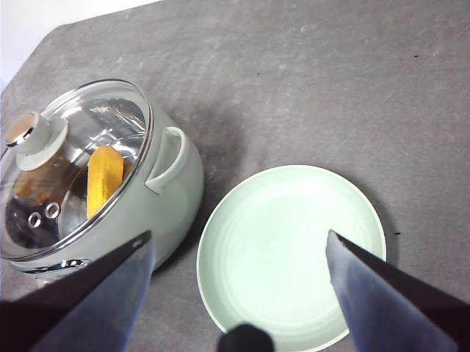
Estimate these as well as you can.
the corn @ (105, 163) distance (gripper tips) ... 36 centimetres
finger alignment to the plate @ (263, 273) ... 2 centimetres to the right / 16 centimetres down
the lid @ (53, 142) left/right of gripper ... left
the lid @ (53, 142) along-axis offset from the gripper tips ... 26 centimetres
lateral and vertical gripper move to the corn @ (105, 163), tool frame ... 18 centimetres to the left / 7 centimetres down
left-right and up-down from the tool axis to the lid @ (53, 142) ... 22 centimetres to the left / 3 centimetres down
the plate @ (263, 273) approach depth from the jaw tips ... 18 centimetres
